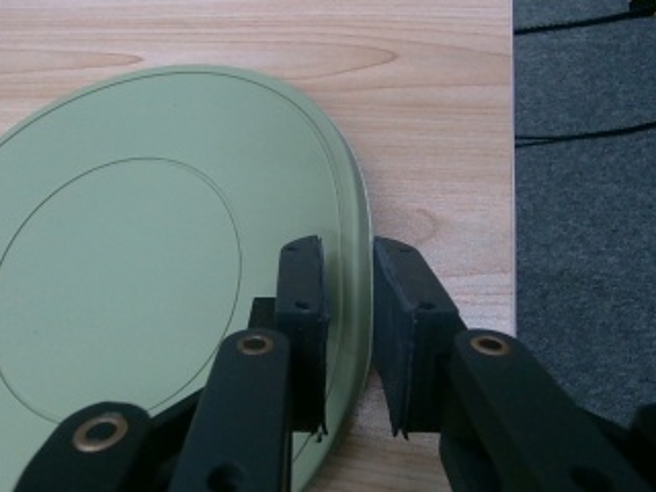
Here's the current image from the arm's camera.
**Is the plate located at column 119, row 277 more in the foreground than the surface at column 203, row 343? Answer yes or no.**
No.

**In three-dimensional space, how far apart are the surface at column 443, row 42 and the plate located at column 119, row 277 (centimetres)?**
13.4 centimeters.

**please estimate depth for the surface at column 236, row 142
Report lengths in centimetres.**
14.2 centimeters.

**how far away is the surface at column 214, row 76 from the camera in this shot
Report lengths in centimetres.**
15.7 centimeters.

